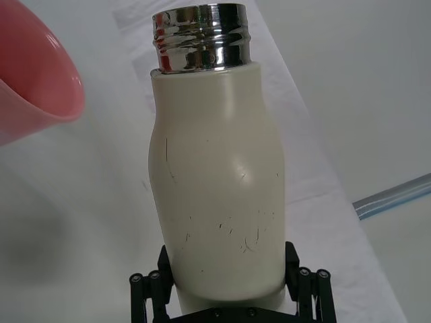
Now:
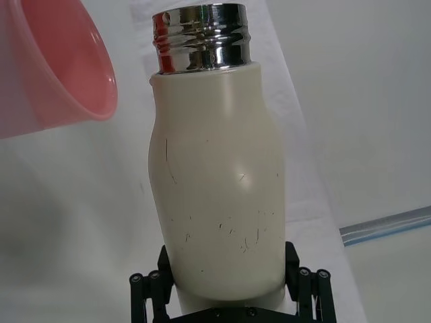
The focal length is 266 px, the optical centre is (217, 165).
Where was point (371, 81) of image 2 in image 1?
[367, 47]
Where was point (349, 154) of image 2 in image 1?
[354, 125]
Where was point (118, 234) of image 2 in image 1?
[123, 232]
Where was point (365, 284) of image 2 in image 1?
[387, 255]
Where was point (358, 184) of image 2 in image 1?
[367, 155]
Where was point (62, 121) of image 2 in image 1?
[28, 127]
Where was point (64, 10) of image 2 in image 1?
[16, 19]
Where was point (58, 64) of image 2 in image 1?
[24, 74]
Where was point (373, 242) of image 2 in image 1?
[390, 212]
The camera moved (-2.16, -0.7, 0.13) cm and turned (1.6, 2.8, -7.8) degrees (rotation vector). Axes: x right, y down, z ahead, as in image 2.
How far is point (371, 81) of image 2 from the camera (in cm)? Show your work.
Same point in image 1: (367, 47)
Lens distortion: small
Corrected for the turn = (367, 47) rotated by (-1.6, -2.8, 7.8) degrees = (362, 78)
Parallax in x = 362 - 371 = -9 px, too small to triangulate
Estimated depth ≈ 70.6 cm
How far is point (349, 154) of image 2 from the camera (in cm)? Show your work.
Same point in image 1: (354, 125)
Lens distortion: small
Corrected for the turn = (354, 125) rotated by (-1.6, -2.8, 7.8) degrees = (341, 151)
Parallax in x = 341 - 349 = -8 px, too small to triangulate
Estimated depth ≈ 73.9 cm
